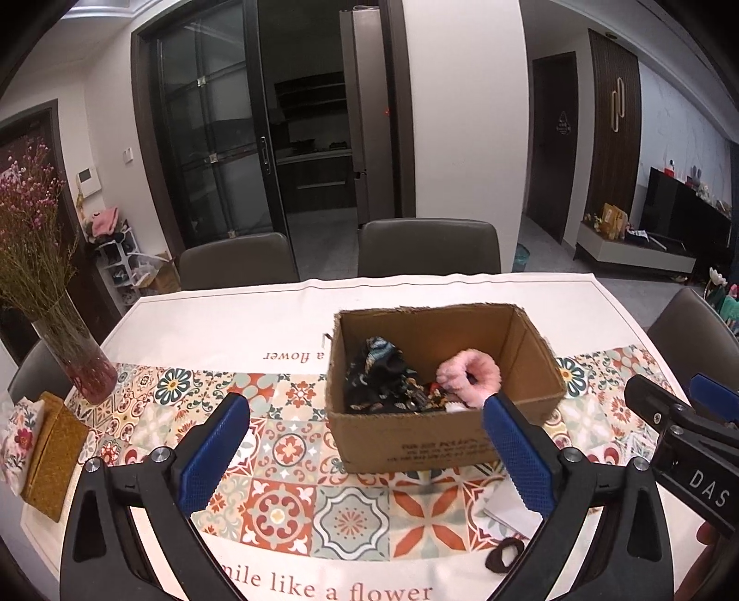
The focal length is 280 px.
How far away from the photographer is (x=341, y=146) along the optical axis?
3109 mm

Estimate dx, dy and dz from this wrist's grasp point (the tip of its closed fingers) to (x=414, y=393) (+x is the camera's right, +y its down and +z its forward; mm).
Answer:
(57, 58, 193)

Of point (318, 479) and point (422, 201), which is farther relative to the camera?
point (422, 201)

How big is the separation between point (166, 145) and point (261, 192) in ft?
2.501

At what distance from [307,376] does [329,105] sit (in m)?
3.539

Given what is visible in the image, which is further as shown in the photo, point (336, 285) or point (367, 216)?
point (367, 216)

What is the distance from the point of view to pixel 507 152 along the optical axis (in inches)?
44.53

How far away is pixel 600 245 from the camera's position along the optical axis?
173.1cm

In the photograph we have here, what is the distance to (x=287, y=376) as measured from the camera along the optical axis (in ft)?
1.548

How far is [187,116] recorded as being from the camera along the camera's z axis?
1121 mm

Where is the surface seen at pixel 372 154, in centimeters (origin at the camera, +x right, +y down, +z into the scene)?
(3.8, -88.5, 139.8)

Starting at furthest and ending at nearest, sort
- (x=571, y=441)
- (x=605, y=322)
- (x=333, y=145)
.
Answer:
1. (x=333, y=145)
2. (x=605, y=322)
3. (x=571, y=441)

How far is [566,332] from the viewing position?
1.613 ft

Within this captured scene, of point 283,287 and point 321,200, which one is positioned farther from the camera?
point 321,200

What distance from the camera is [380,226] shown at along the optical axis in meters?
0.708

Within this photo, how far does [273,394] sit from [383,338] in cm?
21.7

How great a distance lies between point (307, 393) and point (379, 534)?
0.818ft

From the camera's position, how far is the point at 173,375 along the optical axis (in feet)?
1.578

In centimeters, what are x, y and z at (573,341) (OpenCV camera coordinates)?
(42.6, 5.5, 46.8)

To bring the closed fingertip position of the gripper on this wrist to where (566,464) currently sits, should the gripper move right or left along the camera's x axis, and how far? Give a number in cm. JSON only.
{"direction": "right", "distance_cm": 5.8}

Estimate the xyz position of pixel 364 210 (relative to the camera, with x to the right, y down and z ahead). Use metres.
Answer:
(-0.009, -0.638, 1.657)

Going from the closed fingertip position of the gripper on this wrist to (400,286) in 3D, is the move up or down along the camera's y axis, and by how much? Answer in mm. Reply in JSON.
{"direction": "up", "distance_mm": 100}

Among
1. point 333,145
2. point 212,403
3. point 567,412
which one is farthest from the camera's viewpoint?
point 333,145

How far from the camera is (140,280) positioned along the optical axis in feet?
4.672

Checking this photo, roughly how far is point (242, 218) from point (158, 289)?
741mm

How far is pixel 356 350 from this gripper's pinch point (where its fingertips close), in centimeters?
24.7

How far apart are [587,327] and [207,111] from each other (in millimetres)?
1939
